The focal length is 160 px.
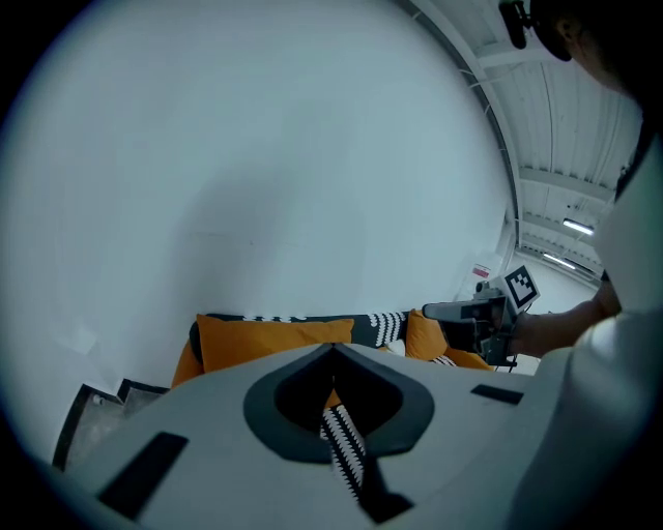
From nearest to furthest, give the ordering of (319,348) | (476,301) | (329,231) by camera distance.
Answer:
(319,348) < (476,301) < (329,231)

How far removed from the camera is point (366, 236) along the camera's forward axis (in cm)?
66.1

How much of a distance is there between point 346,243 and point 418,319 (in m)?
0.646

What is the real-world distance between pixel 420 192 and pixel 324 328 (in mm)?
808

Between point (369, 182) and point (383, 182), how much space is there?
0.079 metres

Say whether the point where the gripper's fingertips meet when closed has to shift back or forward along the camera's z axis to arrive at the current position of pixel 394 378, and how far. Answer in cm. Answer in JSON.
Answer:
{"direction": "back", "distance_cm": 5.0}

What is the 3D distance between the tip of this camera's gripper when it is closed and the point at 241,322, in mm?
456

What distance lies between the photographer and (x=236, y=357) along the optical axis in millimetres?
363

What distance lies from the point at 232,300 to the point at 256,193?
37.9 cm

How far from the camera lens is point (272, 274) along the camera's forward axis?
541 millimetres

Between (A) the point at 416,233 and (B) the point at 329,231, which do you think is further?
(A) the point at 416,233

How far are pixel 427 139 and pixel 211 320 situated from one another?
1.244 metres

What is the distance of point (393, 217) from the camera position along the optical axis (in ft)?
2.279

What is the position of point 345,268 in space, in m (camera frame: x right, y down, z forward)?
(0.059, 0.015, 0.670)

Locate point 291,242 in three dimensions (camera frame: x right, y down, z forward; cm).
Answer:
(-14.1, -7.9, 53.5)

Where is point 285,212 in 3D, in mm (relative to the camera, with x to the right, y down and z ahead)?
(-153, -174, 491)

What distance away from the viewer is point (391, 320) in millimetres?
867

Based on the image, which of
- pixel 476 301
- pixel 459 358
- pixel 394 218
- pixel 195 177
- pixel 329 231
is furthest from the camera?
pixel 459 358

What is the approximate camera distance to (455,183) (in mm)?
843

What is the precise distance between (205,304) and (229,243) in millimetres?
243

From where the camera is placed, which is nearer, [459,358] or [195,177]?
[195,177]

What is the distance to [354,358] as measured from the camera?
84 millimetres

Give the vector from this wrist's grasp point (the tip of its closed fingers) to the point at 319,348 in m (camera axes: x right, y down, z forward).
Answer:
(-0.016, 0.004, -0.010)

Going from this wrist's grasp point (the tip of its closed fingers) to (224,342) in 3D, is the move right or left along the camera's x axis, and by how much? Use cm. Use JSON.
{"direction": "left", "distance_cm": 31.1}

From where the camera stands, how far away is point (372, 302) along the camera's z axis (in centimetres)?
81.8

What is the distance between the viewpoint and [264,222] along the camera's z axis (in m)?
0.472

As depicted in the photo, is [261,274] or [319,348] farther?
[261,274]
